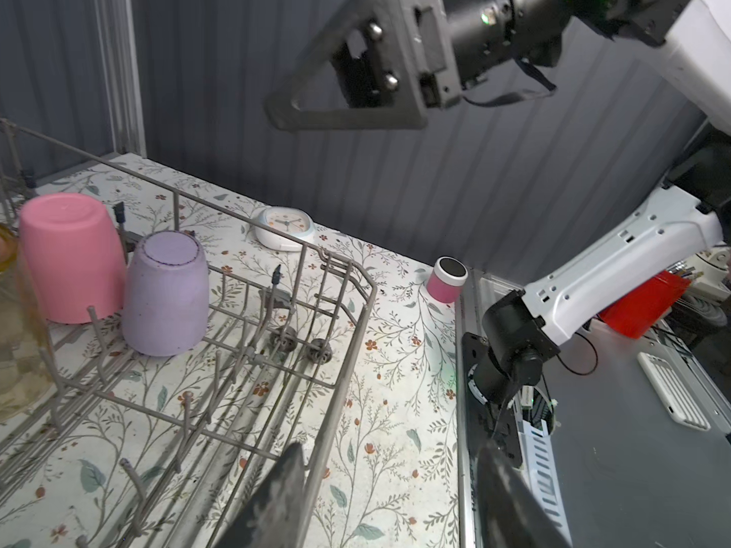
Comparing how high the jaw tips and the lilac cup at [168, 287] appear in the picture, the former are lower.
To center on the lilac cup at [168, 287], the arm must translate left.
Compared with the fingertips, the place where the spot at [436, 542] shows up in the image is lower.
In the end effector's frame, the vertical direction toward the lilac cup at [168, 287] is down.
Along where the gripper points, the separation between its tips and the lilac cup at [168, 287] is 20.8 cm.
